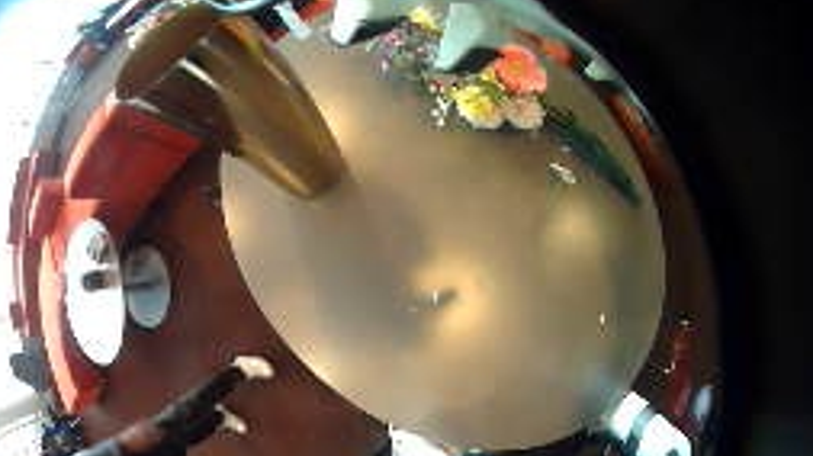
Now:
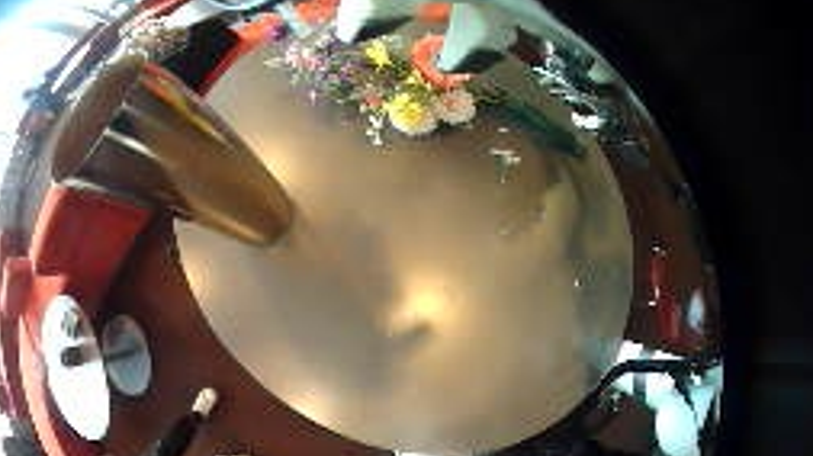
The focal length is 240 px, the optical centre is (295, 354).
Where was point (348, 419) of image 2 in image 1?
[352, 382]
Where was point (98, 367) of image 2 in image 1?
[117, 294]
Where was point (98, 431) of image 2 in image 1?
[107, 357]
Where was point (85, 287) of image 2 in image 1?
[116, 215]
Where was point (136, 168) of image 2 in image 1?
[201, 101]
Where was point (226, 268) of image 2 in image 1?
[265, 213]
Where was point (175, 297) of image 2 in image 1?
[203, 237]
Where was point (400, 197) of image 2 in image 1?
[451, 181]
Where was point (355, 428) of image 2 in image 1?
[355, 392]
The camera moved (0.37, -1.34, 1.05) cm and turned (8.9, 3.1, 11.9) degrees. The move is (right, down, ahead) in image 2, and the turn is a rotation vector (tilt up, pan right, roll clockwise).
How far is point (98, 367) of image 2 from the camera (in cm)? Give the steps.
Match in image 1: (117, 294)
Lens distortion: too large to triangulate
Depth by eye: about 100.9 cm
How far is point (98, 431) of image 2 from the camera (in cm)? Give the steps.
Match in image 1: (107, 357)
Lens distortion: too large to triangulate
Depth by eye: about 110.1 cm
